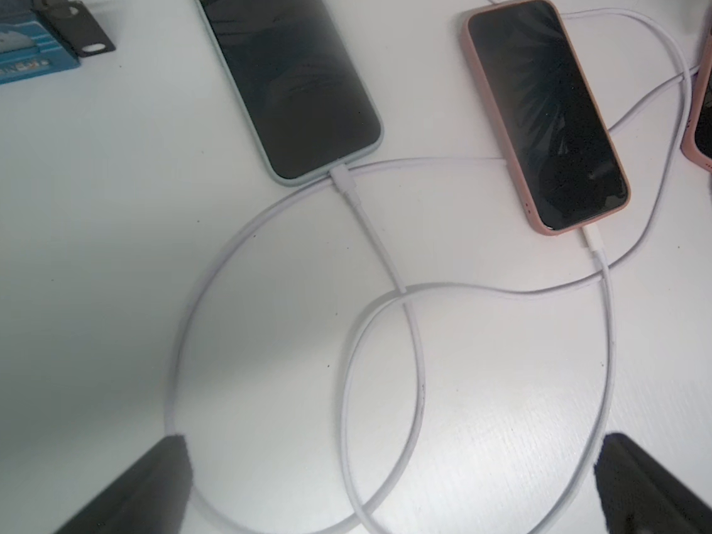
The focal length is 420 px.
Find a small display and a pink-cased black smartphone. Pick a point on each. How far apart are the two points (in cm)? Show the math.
Small display: at (315, 121), depth: about 25.2 cm
Pink-cased black smartphone: at (562, 160), depth: about 27.5 cm
Difference in the image plane: about 15.8 cm
Depth difference = 27.5 - 25.2 = 2.3 cm
Straight-line distance = sqrt(difference in the image plane^2 + depth difference^2) = sqrt(15.8^2 + 2.3^2) = 16.0 cm
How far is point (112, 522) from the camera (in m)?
0.070
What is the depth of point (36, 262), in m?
0.218
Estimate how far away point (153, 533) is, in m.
0.081
